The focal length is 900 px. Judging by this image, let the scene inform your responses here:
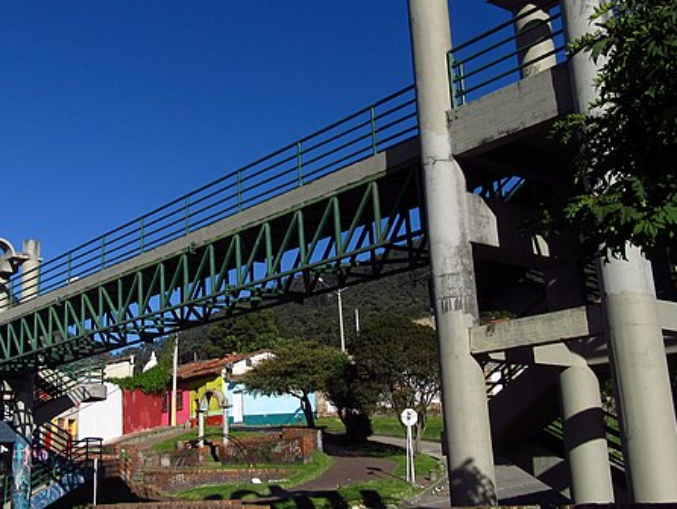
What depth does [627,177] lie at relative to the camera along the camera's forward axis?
7900 mm

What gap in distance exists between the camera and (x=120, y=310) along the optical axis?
25943mm

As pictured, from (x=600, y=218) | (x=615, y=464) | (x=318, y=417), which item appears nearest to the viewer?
(x=600, y=218)

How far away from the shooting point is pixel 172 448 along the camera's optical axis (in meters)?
49.8

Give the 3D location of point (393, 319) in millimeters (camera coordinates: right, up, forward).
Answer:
(3052, -3660, 51510)

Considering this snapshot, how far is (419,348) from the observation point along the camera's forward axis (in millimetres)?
48427

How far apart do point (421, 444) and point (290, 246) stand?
1380 inches

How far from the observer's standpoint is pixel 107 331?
26.5 m

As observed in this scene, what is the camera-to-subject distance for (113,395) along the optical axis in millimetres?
65166

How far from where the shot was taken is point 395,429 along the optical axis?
63.3 m

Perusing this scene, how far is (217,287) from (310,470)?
793 inches

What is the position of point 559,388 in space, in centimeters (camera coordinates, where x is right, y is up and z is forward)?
(375, -228, 1602)

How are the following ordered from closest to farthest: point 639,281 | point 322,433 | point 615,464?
1. point 639,281
2. point 615,464
3. point 322,433

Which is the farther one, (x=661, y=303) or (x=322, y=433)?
(x=322, y=433)

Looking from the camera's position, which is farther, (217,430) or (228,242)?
(217,430)

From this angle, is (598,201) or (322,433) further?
(322,433)

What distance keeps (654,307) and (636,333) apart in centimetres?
47

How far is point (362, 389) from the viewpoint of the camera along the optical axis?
48263mm

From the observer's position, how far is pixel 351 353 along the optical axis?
163 feet

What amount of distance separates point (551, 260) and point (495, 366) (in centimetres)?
274

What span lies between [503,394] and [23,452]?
21.0 metres

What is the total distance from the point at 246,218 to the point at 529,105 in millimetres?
8620

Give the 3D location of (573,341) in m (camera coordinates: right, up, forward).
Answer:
(3.52, -1.30, 14.14)
